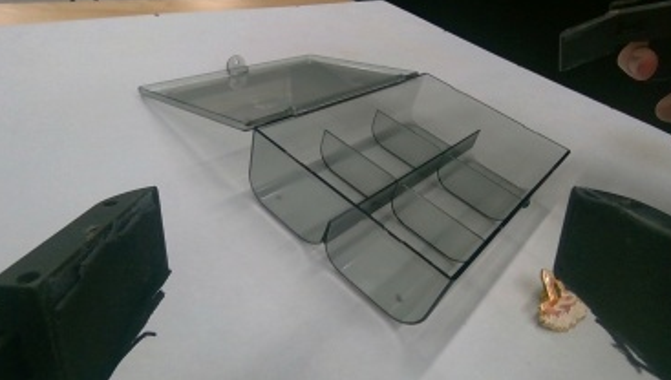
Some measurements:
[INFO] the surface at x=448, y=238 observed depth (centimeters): 24.4
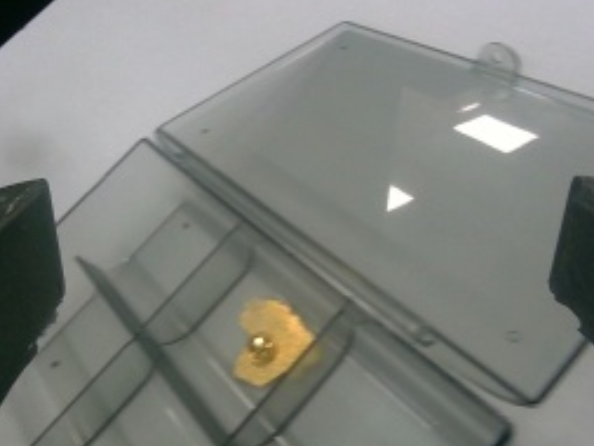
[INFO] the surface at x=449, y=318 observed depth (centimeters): 18.3
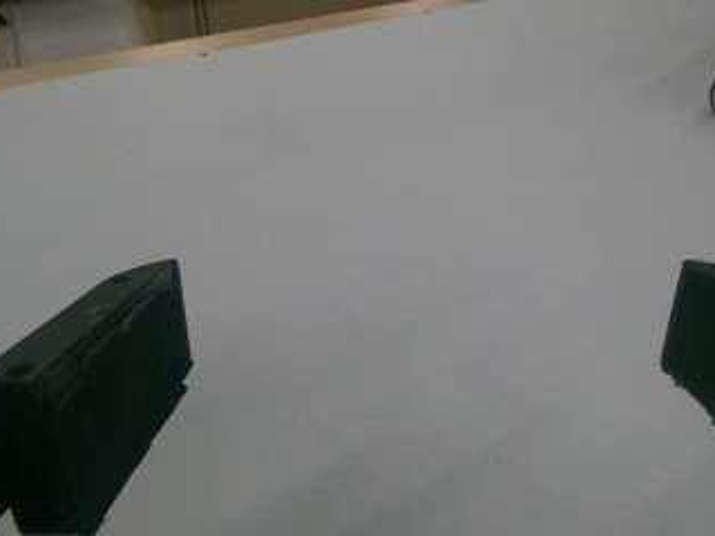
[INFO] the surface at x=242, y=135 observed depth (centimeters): 27.0
